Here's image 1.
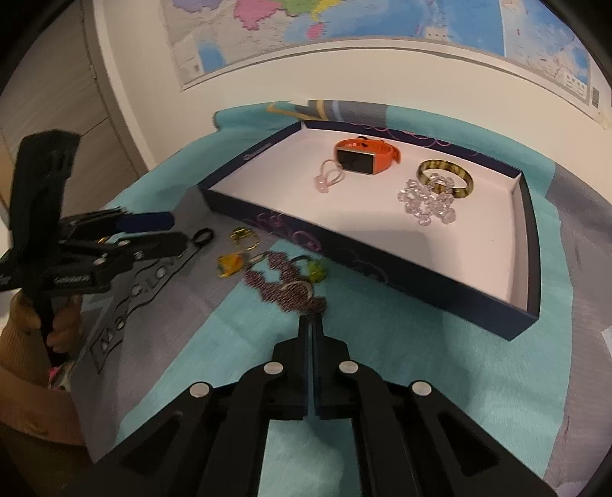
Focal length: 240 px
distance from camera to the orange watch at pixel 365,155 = 206 millimetres.
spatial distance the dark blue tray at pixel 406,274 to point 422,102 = 279 millimetres.
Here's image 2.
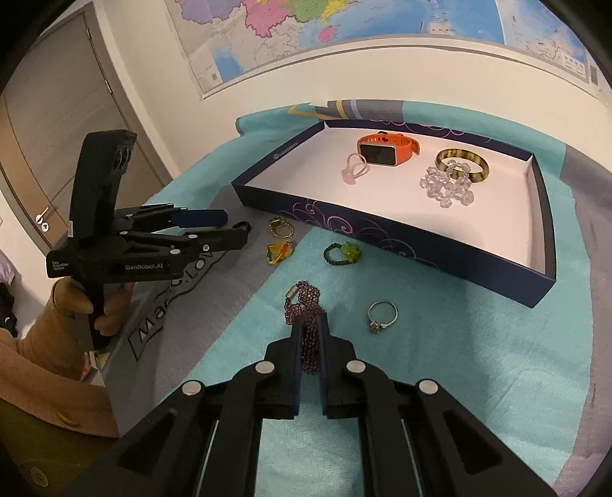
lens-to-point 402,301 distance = 135 millimetres.
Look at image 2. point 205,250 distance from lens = 167 millimetres.
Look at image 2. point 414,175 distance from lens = 208 millimetres.
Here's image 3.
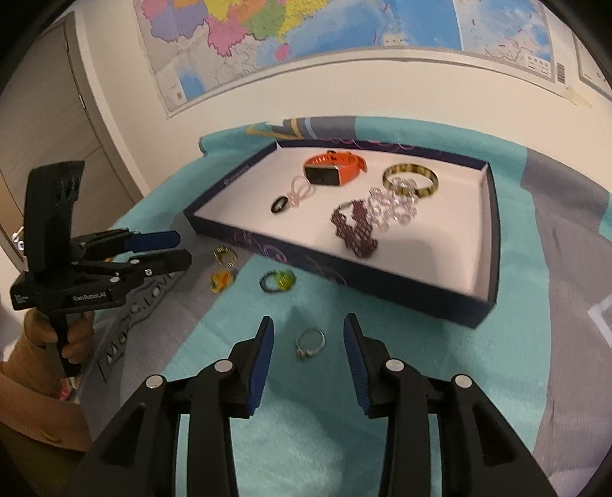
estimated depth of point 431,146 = 256 millimetres.
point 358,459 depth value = 88 millimetres.
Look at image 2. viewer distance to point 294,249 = 191 millimetres.
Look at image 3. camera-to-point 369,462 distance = 85 millimetres.
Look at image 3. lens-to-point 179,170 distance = 478 millimetres.
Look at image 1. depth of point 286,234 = 174 millimetres.
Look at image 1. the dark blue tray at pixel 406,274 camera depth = 123 millimetres.
